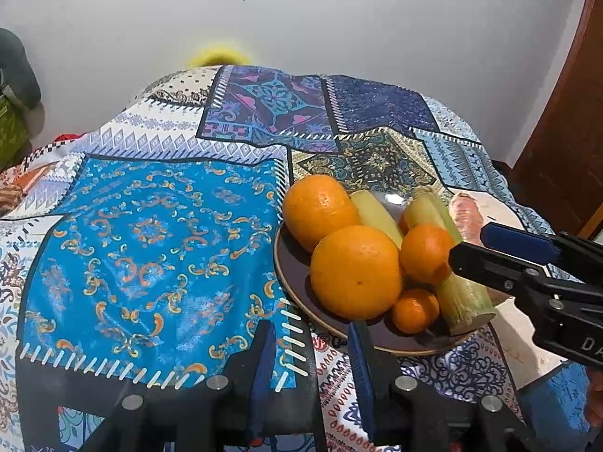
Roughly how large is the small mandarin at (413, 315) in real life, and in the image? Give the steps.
Real size ≈ 3.4 cm
Endpoints: (402, 333), (429, 291)
Apparent size = sqrt((429 - 402)^2 + (333 - 291)^2) = 50 px
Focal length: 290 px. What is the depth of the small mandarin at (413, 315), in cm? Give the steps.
Distance = focal length * real size / apparent size = 290 * 3.4 / 50 = 19.7 cm
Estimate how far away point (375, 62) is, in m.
1.112
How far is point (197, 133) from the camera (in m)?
0.327
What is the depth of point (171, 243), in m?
0.214
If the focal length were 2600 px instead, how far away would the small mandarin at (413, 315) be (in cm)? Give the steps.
Distance = focal length * real size / apparent size = 2600 * 3.4 / 50 = 176.8 cm
